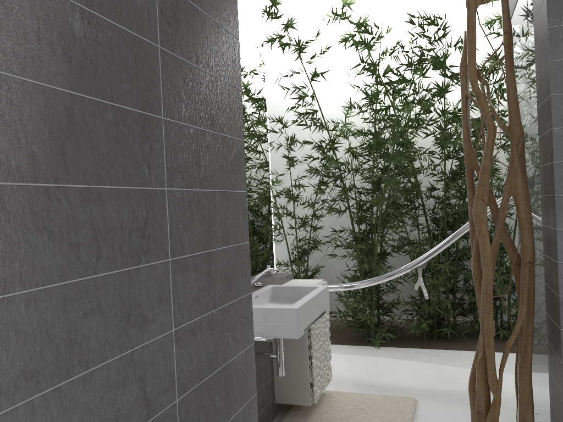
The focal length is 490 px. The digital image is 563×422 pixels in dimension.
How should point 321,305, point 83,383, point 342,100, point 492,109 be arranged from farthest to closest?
point 342,100
point 321,305
point 492,109
point 83,383

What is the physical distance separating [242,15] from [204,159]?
7.92ft

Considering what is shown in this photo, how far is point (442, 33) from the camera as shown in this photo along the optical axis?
5938 millimetres

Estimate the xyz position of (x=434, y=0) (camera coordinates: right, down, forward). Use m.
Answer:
(1.87, -2.58, 5.96)

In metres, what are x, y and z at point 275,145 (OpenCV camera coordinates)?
(-0.08, -0.90, 6.67)

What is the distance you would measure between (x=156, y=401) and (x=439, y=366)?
3.49 m

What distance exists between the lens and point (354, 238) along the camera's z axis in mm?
5516

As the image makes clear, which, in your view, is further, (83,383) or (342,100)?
(342,100)

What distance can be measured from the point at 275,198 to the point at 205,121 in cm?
517

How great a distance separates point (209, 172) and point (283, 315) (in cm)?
141

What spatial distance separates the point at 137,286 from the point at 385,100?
19.0ft

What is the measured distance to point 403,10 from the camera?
19.9 feet

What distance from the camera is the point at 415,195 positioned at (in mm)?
5433

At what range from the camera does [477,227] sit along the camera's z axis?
6.93 feet

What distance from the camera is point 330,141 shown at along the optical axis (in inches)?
225

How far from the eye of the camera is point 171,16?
3.15 ft

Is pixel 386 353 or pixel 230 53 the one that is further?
pixel 386 353

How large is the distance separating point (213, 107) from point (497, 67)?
4.35m

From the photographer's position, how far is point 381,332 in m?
5.07

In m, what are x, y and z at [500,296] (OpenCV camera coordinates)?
(2.39, 0.94, 5.34)

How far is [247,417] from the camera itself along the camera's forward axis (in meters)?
1.22

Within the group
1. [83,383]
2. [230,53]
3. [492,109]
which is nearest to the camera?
[83,383]

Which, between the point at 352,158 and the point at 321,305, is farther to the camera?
the point at 352,158
